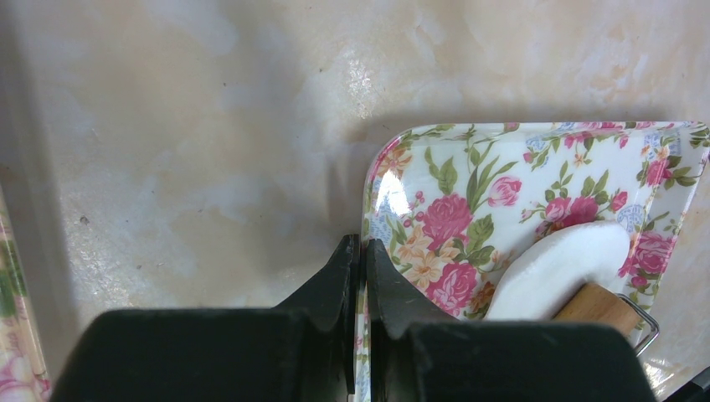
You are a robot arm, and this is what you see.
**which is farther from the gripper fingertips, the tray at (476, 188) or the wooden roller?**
The wooden roller.

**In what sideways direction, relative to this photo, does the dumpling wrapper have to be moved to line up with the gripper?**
Left.

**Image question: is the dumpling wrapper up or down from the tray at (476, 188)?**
Down.

